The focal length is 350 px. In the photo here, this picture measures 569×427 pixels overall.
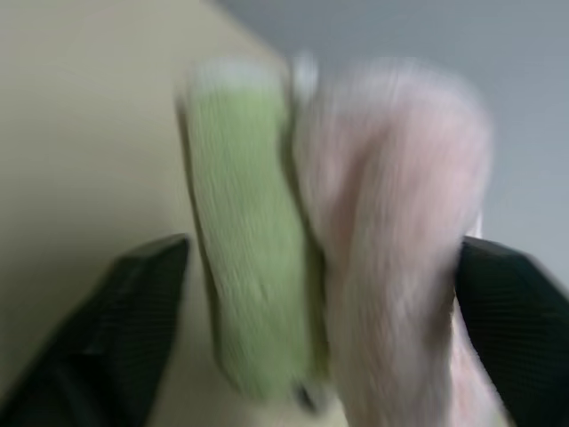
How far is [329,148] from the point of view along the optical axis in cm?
9.9

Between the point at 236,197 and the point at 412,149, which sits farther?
the point at 236,197

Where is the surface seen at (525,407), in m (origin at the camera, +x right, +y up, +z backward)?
(0.046, -0.036, -0.066)

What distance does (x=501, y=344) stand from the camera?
0.072 metres

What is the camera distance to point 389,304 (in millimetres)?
80

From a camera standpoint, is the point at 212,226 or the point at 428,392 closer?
the point at 428,392

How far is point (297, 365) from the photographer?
0.116 metres

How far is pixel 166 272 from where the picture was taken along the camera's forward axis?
0.082 meters

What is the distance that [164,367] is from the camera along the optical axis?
80 millimetres

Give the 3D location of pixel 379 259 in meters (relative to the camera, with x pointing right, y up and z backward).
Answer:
(0.022, -0.010, -0.081)

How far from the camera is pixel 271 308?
115 mm

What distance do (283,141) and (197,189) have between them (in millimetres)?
35

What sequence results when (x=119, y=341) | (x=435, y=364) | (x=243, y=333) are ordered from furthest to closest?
(x=243, y=333) → (x=435, y=364) → (x=119, y=341)

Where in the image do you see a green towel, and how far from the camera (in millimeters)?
(245,230), 117 millimeters

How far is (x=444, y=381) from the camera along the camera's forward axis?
0.267 feet
